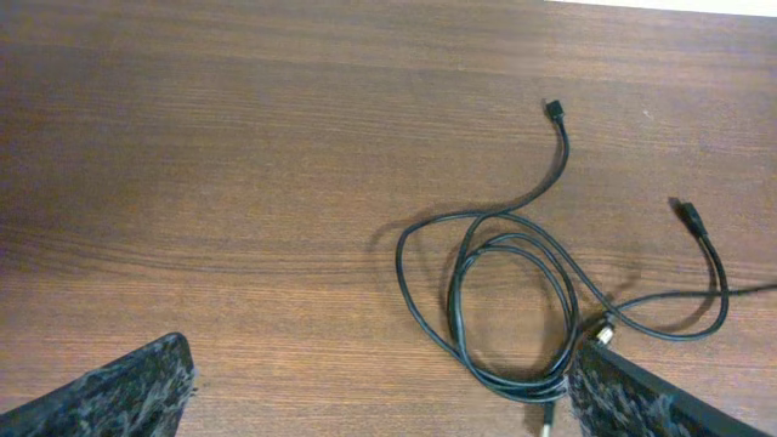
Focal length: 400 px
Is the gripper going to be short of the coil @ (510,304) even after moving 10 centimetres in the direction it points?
yes

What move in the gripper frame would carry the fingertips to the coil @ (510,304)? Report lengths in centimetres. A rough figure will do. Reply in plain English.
In the gripper's frame, the offset from the fingertips to the coil @ (510,304) is 11 centimetres to the right, 16 centimetres down and 23 centimetres forward.

